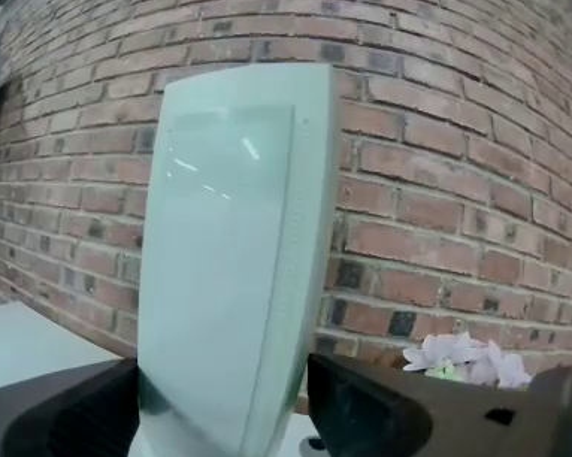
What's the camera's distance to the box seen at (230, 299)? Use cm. 6 centimeters.
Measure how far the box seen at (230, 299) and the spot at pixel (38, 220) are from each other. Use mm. 624 millimeters.
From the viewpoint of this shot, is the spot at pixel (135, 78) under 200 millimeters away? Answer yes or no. No.
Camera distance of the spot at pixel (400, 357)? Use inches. 13 inches.
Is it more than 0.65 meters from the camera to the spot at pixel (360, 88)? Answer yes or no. No.
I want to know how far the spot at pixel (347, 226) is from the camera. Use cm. 33 centimeters.
